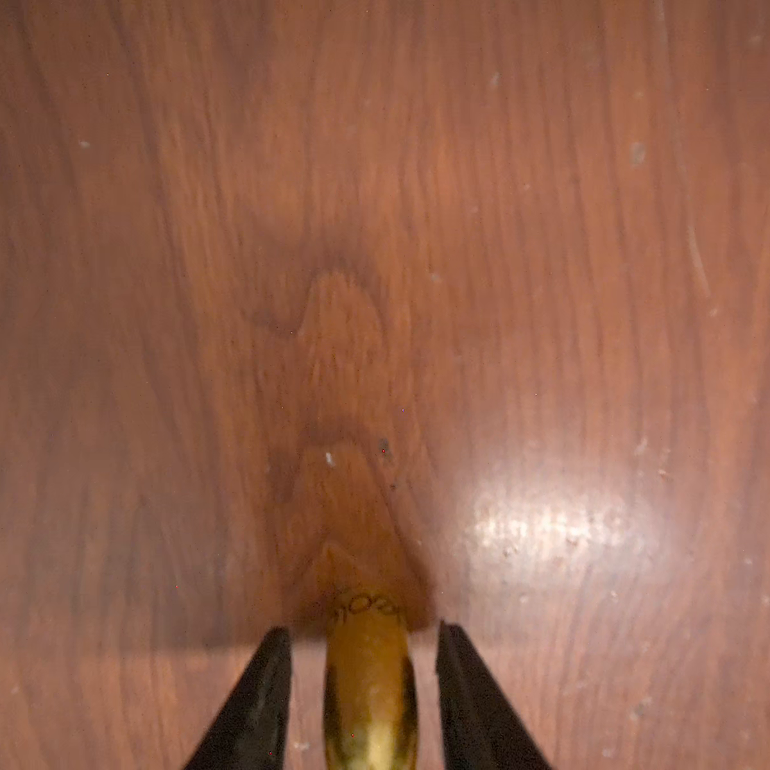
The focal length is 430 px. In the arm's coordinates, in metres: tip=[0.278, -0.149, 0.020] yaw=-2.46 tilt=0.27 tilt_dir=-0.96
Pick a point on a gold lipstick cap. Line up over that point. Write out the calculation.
Gold lipstick cap: pixel (369, 672)
Spot straight below the gripper: (368, 640)
Gap right in the image ≈ 0.000 m
Gap up in the image ≈ 0.004 m
Image right, in the arm's axes = (cos(yaw), sin(yaw)) = (cos(-2.46), sin(-2.46)) = (-0.777, -0.630)
Image up, in the arm's axes = (-sin(yaw), cos(yaw)) = (0.630, -0.777)
Move = gap right × image right + gap up × image up = 0.000 × (-0.777, -0.630) + 0.004 × (0.630, -0.777) = (0.003, -0.003) m
New position = tip + move = (0.278, -0.149) + (0.003, -0.003) = (0.281, -0.152) m
Length of the move = √(0.003² + (-0.003)²) = 0.004 m
Lined up already (within 0.02 m)? 0.004 < 0.02, so yes
